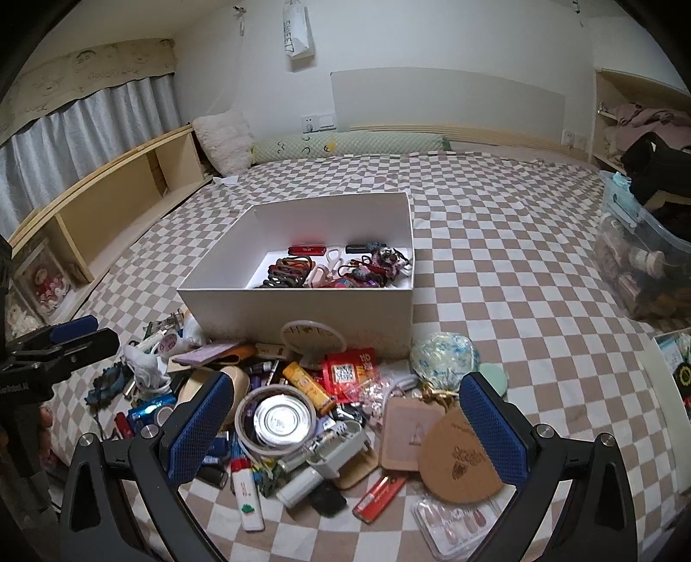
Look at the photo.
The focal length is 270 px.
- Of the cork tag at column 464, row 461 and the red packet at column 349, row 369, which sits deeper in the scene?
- The red packet.
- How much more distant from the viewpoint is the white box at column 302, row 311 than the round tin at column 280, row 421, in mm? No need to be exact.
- 48 mm.
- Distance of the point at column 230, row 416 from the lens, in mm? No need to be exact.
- 260 mm.
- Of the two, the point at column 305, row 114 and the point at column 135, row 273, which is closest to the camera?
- The point at column 135, row 273.
